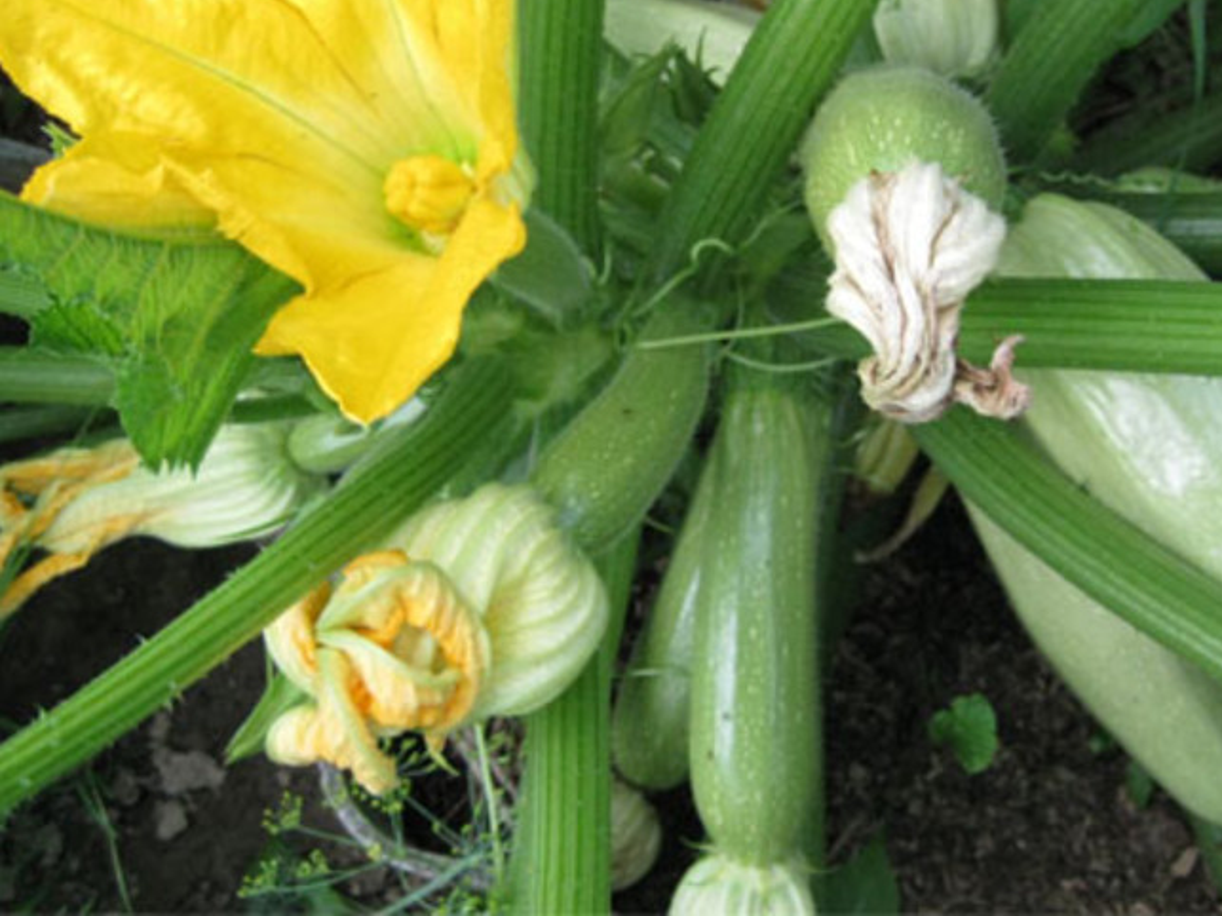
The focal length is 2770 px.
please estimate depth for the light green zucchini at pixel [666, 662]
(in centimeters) 91.7 centimeters
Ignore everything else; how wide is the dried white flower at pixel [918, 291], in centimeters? 4.1 centimeters
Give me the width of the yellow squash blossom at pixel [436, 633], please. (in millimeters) 51 millimeters
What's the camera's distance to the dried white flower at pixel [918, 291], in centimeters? 65.4 centimeters
